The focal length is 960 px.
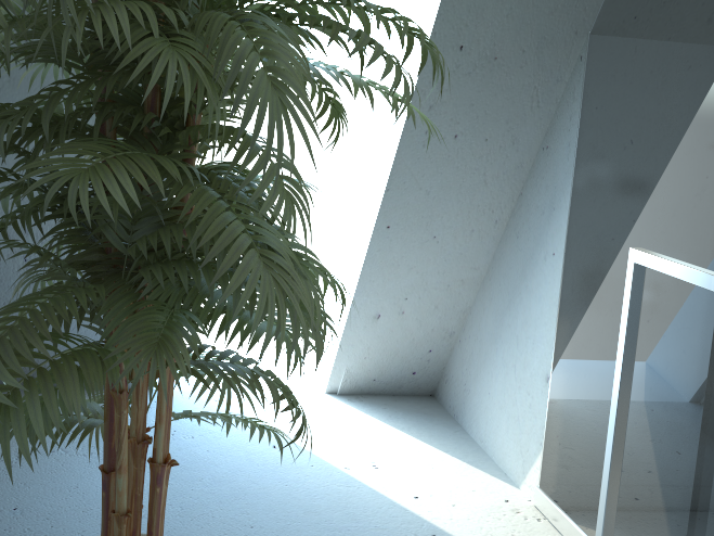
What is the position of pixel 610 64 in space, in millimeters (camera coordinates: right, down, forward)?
(662, -532, 2536)

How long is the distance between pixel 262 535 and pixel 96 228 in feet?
4.15

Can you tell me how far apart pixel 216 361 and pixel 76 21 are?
69 centimetres

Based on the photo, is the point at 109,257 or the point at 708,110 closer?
the point at 109,257

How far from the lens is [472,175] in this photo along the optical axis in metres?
3.01

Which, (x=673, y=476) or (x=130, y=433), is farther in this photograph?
(x=673, y=476)

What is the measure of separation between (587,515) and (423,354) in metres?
1.18

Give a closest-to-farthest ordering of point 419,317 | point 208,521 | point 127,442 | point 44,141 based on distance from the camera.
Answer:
point 44,141
point 127,442
point 208,521
point 419,317

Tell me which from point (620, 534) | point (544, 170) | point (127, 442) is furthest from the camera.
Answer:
point (544, 170)

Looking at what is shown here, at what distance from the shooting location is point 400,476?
3.01 m

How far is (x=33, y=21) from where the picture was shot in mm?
1260

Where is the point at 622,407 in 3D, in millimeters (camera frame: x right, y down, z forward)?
(586, 307, 2194)

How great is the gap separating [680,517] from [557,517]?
0.61 m

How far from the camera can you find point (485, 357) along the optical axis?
10.9 feet

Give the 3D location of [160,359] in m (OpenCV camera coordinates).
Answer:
(-0.27, 0.13, 1.32)

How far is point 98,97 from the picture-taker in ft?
4.77

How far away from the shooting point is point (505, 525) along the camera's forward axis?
2743 millimetres

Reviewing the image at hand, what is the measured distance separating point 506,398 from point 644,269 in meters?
1.09

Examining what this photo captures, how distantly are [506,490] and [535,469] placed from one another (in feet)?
0.45

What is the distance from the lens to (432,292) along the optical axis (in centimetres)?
340

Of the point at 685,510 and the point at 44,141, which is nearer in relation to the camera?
the point at 44,141

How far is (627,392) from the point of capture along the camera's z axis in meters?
2.19

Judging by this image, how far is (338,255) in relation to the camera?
11.9ft
